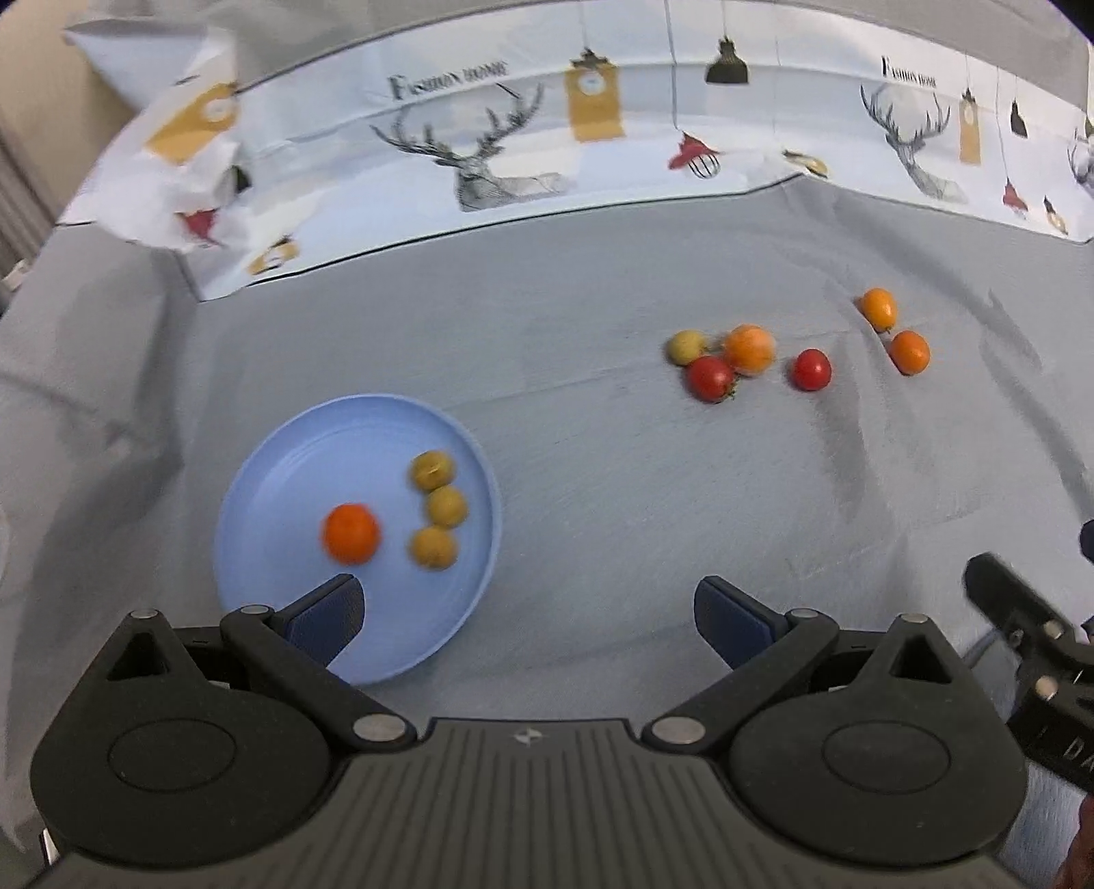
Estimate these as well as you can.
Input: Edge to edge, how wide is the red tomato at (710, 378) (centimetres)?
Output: about 3 cm
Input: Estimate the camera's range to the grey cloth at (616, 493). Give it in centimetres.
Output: about 32 cm
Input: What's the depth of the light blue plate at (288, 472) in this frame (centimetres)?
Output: about 33 cm
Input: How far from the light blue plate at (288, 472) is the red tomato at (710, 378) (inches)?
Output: about 12 in
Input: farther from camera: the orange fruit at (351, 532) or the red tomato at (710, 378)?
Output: the red tomato
